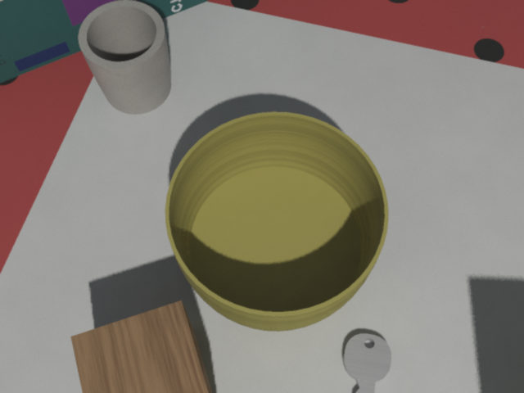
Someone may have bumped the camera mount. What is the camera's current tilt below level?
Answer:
65°
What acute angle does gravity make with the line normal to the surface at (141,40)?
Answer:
86°
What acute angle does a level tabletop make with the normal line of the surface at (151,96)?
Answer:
5°
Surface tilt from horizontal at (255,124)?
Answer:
90°
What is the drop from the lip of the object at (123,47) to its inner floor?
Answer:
3.4 cm
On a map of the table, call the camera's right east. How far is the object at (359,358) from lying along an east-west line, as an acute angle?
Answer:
79°
